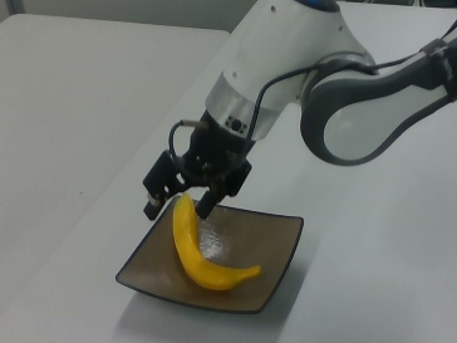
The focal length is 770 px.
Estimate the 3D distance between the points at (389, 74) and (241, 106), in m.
0.175
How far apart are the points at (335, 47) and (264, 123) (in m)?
0.120
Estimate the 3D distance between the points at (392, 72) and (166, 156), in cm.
29.0
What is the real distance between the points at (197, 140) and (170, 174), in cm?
5.3
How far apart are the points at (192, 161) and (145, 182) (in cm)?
6.6
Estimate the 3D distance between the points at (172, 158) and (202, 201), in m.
0.135
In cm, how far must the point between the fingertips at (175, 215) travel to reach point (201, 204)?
4.5
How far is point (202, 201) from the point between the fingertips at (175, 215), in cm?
4.7
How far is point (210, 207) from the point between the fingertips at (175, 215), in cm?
5.0
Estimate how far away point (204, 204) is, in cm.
104.8
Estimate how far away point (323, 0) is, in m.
0.835
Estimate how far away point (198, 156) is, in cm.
93.6
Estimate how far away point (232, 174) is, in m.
1.028
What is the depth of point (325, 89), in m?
0.811
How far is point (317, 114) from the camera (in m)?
0.806
